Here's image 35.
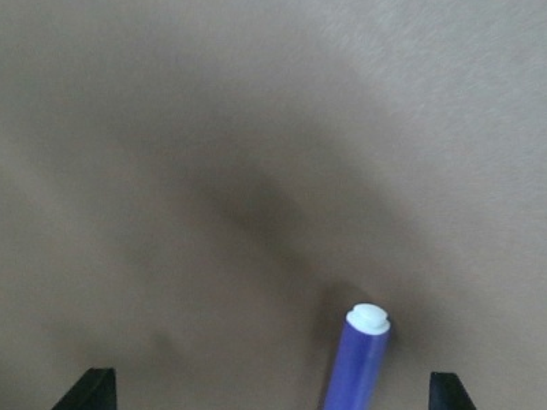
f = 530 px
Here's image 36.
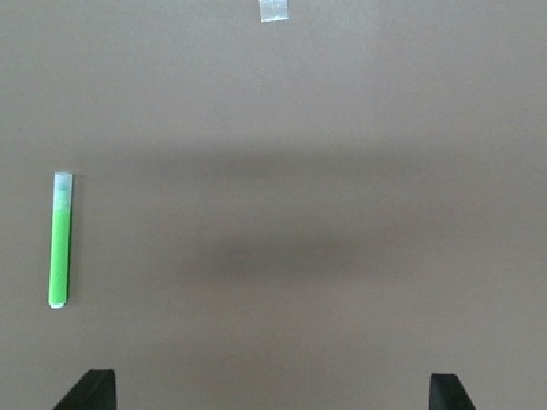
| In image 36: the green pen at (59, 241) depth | 50.9 centimetres |
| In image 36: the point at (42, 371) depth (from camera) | 55.3 centimetres |
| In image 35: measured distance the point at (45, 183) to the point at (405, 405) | 15.1 centimetres |
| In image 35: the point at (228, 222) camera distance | 18.4 centimetres |
